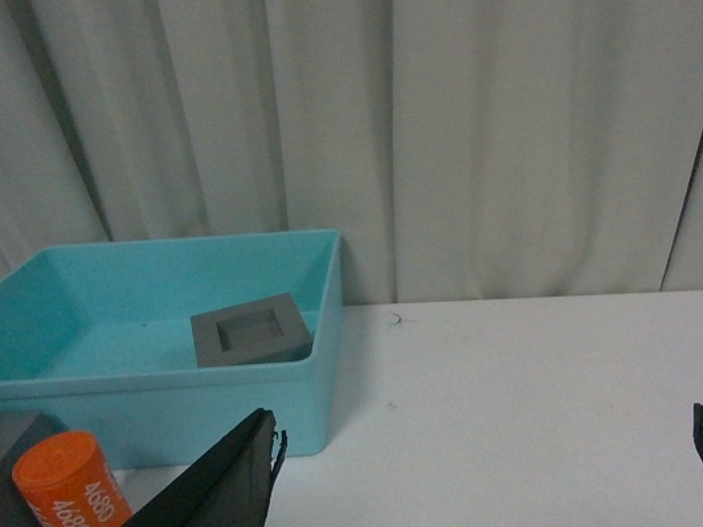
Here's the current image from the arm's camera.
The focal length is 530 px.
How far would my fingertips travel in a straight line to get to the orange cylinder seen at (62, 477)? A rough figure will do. ~33cm
